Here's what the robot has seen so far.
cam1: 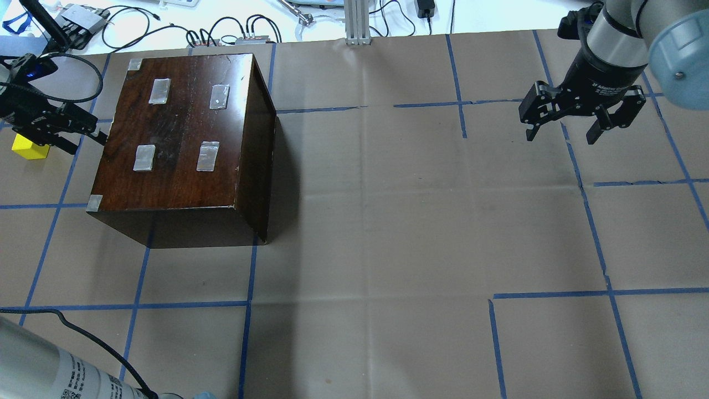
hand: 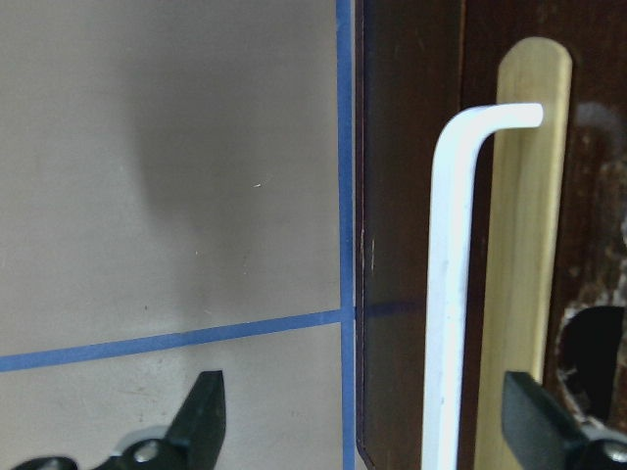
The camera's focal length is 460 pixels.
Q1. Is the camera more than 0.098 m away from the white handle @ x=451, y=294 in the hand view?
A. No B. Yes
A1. B. Yes

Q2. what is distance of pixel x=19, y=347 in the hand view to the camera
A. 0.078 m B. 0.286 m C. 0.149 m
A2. B. 0.286 m

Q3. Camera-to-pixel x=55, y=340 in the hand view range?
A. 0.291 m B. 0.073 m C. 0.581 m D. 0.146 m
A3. A. 0.291 m

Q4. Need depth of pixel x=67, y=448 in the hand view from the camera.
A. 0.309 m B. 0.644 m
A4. A. 0.309 m

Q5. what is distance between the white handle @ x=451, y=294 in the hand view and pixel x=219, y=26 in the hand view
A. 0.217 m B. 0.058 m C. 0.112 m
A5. A. 0.217 m

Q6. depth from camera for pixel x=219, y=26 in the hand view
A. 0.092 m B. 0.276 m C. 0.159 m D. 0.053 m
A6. B. 0.276 m

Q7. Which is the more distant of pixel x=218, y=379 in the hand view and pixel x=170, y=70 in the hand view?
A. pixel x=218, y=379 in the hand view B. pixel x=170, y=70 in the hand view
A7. B. pixel x=170, y=70 in the hand view

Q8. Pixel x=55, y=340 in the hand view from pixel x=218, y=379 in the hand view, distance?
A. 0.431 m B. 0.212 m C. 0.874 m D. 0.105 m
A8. B. 0.212 m

